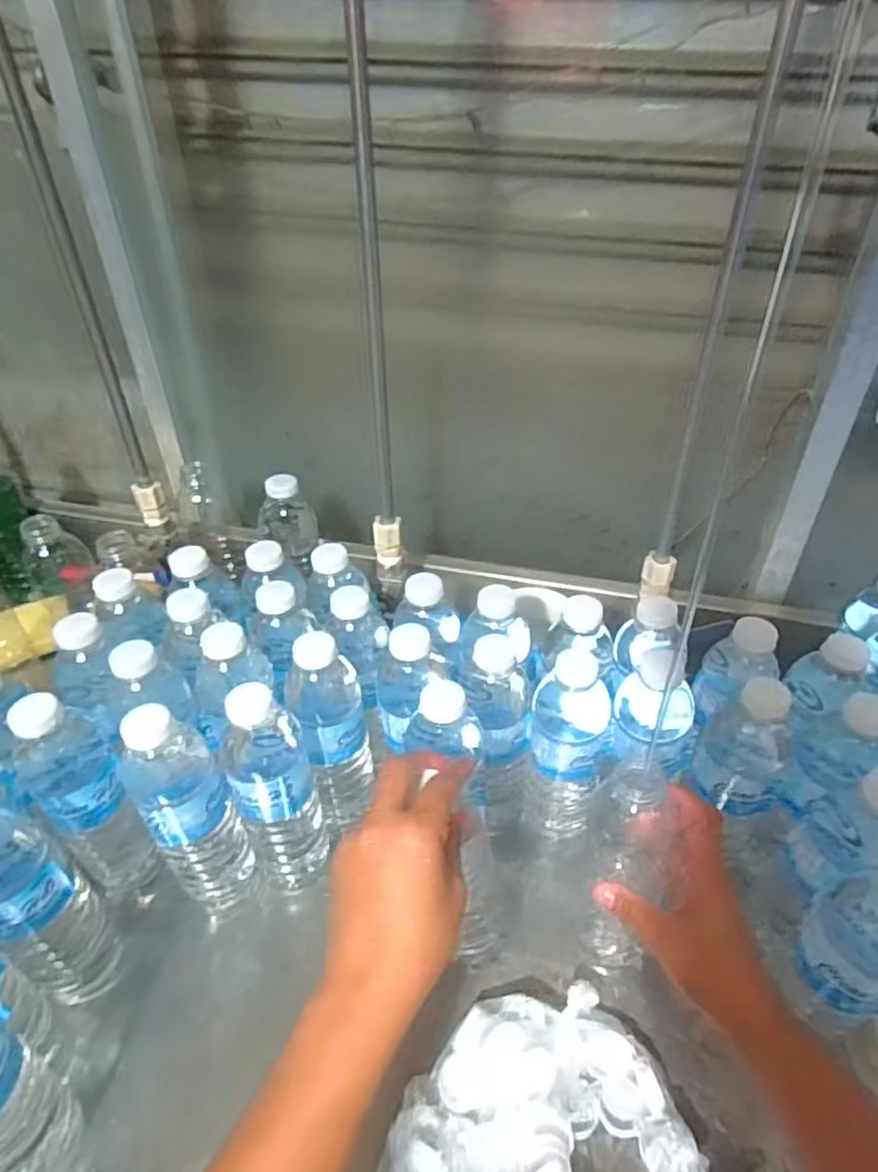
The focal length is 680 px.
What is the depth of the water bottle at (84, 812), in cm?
52.4
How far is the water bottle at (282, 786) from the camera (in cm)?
52.5
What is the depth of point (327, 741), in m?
0.530
